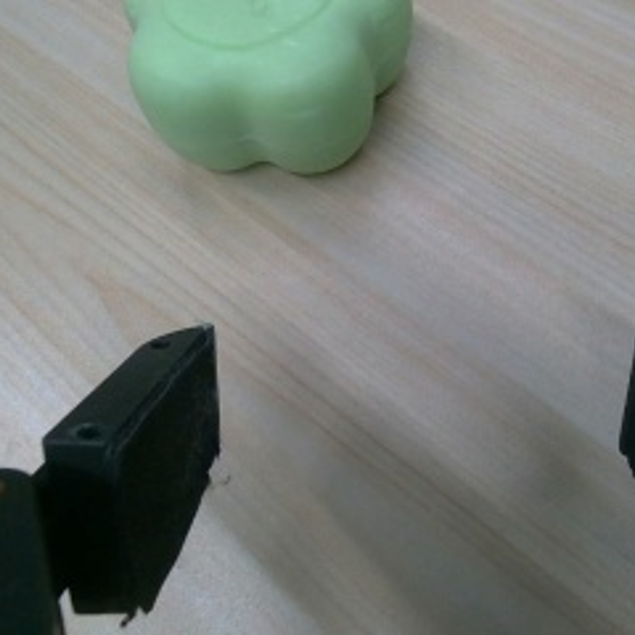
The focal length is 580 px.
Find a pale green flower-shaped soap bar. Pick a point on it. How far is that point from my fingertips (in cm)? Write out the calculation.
Where the fingertips would meet: at (409, 350), depth ≈ 11.2 cm
Pale green flower-shaped soap bar: at (260, 72), depth ≈ 11.3 cm
Ahead = object depth - fingertip depth = 11.3 - 11.2 = 0.1 cm
Right of the fingertips ≈ -2.9 cm
Down from the fingertips ≈ -5.5 cm
Distance = √(ahead² + right² + down²) = √(0.1² + (-2.9)² + (-5.5)²) = 6.2 cm
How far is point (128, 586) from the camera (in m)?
0.066
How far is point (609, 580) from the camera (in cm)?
11.2
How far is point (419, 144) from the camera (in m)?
0.144
